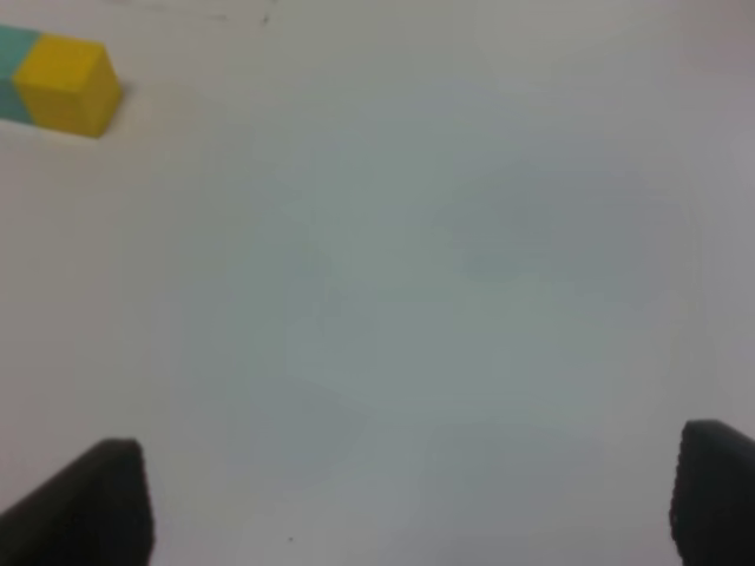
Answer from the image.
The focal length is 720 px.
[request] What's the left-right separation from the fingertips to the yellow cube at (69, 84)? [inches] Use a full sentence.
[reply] I need to move sideways to line up with the yellow cube at (69, 84), and the move is 6.6 in to the left.
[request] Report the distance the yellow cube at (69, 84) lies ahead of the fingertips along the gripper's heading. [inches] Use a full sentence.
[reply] The yellow cube at (69, 84) lies ahead of the gripper tips, along the gripper axis, by 13.0 in.
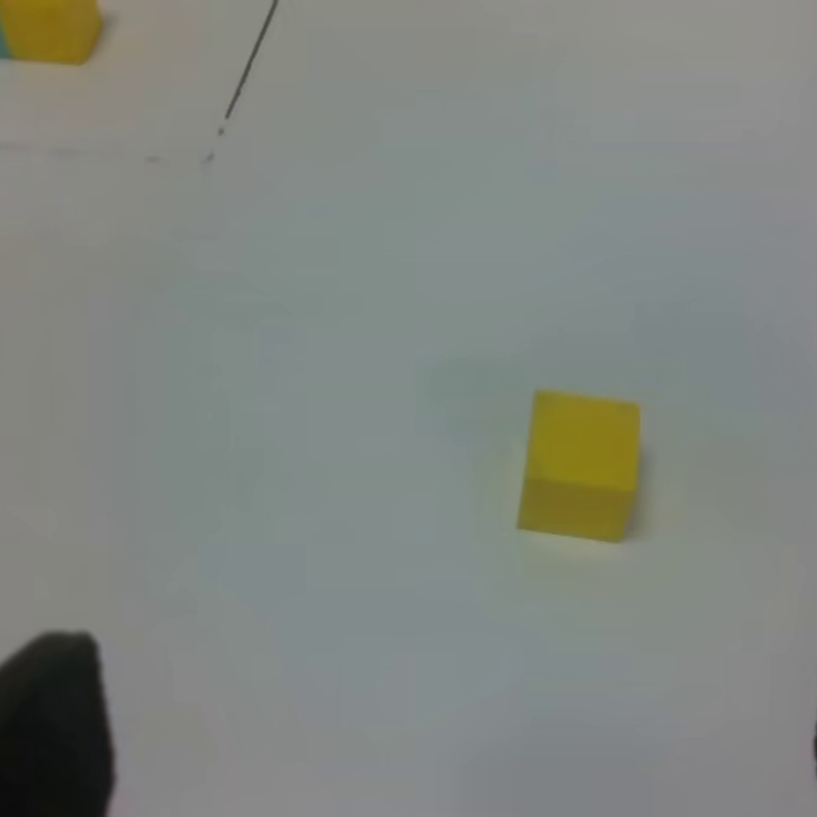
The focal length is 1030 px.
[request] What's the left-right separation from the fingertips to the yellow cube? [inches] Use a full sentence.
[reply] I need to move sideways to line up with the yellow cube, and the move is 2.6 in to the right.
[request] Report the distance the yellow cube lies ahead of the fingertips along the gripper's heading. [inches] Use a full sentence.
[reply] The yellow cube lies ahead of the gripper tips, along the gripper axis, by 9.5 in.
